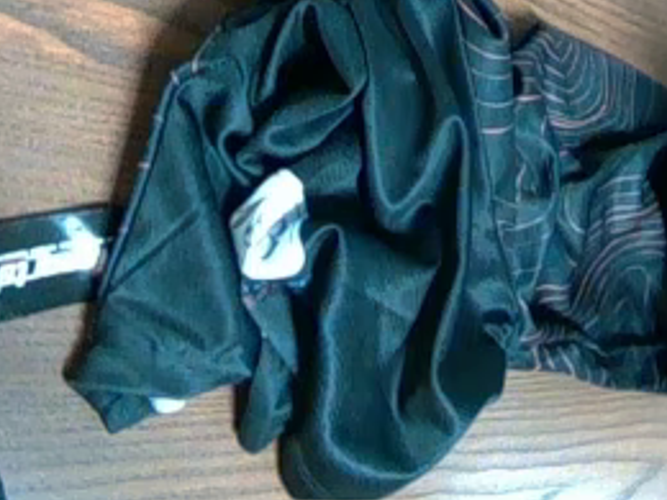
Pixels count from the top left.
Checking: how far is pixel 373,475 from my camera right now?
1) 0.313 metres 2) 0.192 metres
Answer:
1
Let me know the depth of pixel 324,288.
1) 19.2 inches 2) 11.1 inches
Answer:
2
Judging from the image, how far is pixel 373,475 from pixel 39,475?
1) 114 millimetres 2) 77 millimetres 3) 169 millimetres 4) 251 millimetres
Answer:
1
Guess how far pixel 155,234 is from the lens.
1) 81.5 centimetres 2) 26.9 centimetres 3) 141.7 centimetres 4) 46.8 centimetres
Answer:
2
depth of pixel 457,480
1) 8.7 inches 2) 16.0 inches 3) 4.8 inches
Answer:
2
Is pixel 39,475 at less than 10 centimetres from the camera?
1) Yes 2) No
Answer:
2
